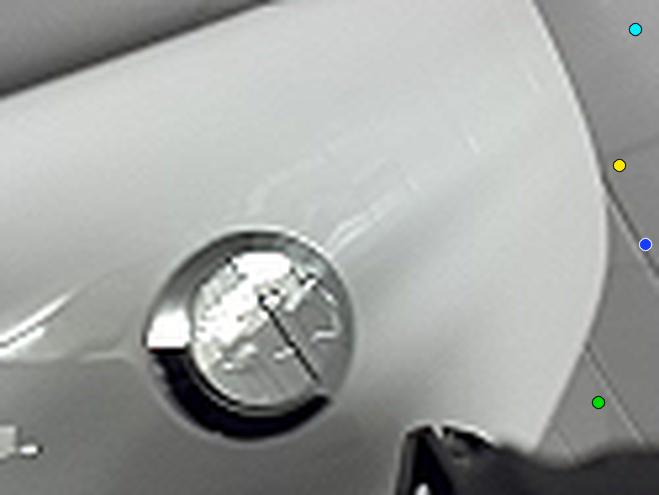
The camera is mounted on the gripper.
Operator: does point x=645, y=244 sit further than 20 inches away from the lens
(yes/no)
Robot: No
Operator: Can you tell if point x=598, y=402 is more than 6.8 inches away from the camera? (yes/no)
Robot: Yes
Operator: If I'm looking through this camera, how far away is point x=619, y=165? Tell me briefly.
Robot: The camera is separated from point x=619, y=165 by 11.1 inches.
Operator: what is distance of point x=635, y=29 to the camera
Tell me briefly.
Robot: From where the picture was taken, point x=635, y=29 is about 9.7 inches away.
